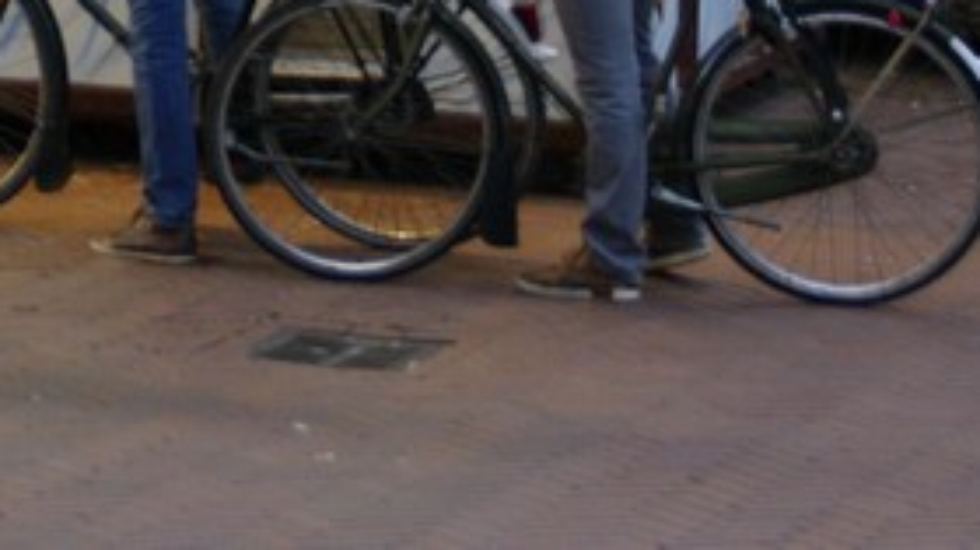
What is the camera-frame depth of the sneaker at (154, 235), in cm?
1119.2
